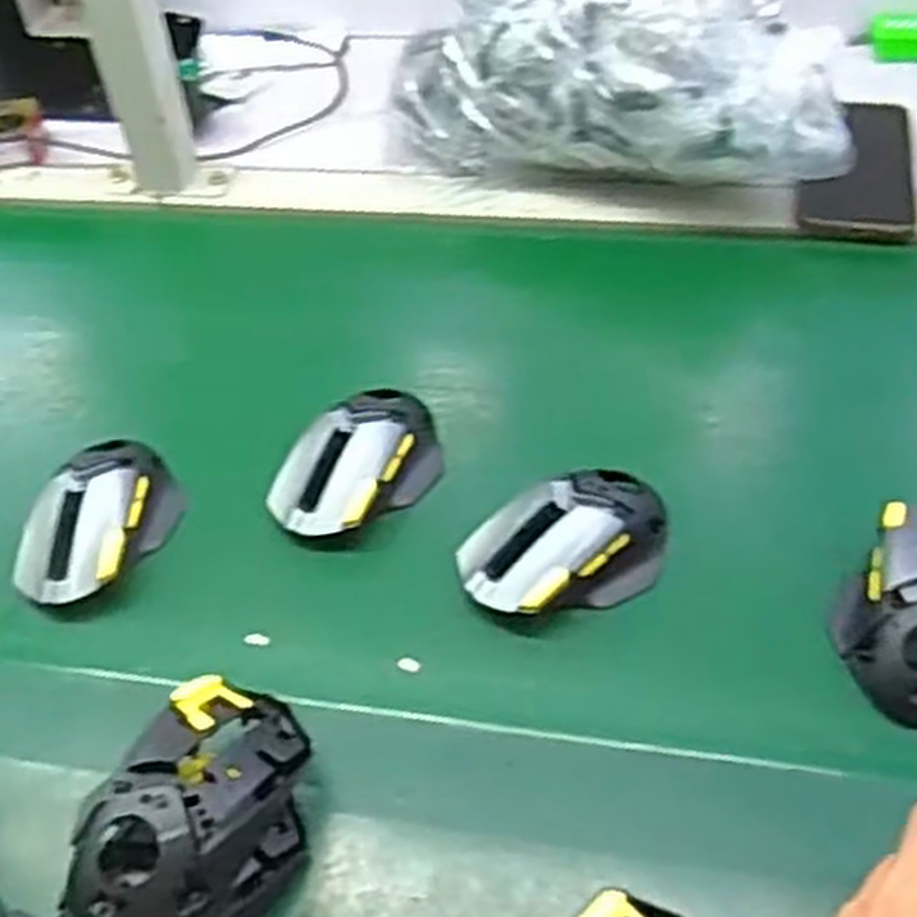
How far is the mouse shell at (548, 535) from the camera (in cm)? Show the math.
Edge pixels: (455, 556), (668, 529)
True span ≈ 11.2 cm
Span in the image = sqrt((668 - 455)^2 + (556 - 529)^2) = 215 px
Focal length ≈ 1120 px
Depth = focal length * true span / span in the image = 1120 * 11.2 / 215 = 58.3 cm
